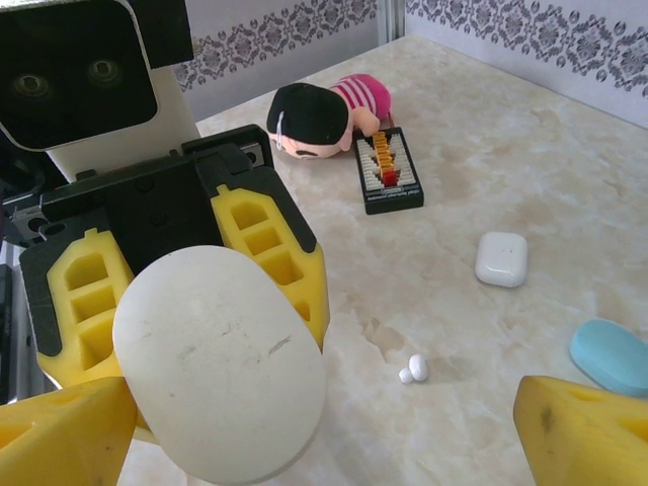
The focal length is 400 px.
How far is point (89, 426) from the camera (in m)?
0.076
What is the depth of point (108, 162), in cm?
14.5
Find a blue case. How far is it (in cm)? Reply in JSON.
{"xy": [609, 353], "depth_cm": 29.1}
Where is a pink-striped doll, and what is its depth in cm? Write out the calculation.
Location: (314, 120)
Edge pixels: (325, 89), (334, 154)
Apparent span = √((334 − 325)² + (154 − 89)²) = 66 px
Real span ≈ 8.2 cm
Distance from the camera = focal length × real span ÷ apparent span = 400 × 8.2 ÷ 66 = 49.7 cm
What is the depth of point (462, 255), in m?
0.403
